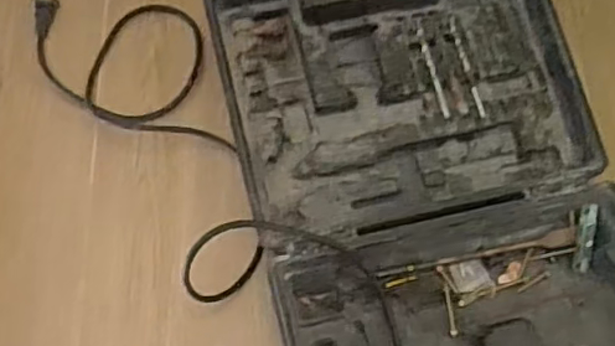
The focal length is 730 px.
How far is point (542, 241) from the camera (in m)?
0.692
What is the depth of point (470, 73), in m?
0.760
